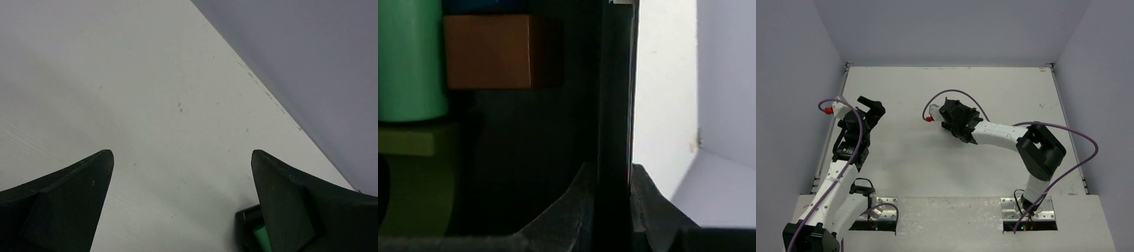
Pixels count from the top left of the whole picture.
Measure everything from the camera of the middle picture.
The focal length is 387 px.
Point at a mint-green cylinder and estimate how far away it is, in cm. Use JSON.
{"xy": [402, 44], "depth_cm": 16.9}
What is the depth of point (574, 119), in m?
0.20
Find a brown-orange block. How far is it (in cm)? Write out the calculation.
Location: (497, 51)
Edge pixels: (503, 15), (504, 88)
Apparent size = sqrt((504 - 503)**2 + (88 - 15)**2) = 73 px
Actual size ~ 3.3 cm
Distance = focal length * actual size / apparent size = 387 * 3.3 / 73 = 17.5 cm
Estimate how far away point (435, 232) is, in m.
0.20
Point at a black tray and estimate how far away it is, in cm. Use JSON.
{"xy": [617, 49], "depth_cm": 10.4}
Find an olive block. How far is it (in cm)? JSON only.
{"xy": [418, 176], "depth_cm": 19.7}
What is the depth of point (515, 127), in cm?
20.7
